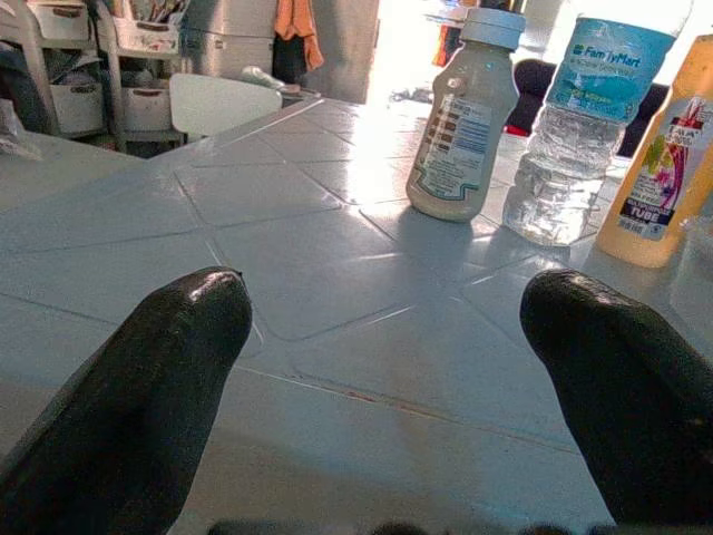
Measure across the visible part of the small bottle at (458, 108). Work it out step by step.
True size ≈ 5.1 cm
Opposite edges: (433, 100), (505, 124)
Apparent size = √((505 − 433)² + (124 − 100)²) = 76 px
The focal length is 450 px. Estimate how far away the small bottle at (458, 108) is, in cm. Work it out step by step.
Distance from the camera = focal length × true size / apparent size = 450 × 5.1 / 76 = 30.2 cm
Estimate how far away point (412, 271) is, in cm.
25.3
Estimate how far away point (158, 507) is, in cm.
6.5
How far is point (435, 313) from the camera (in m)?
0.218
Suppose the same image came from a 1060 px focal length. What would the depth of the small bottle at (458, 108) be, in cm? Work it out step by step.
Distance from the camera = focal length × true size / apparent size = 1060 × 5.1 / 76 = 71.1 cm
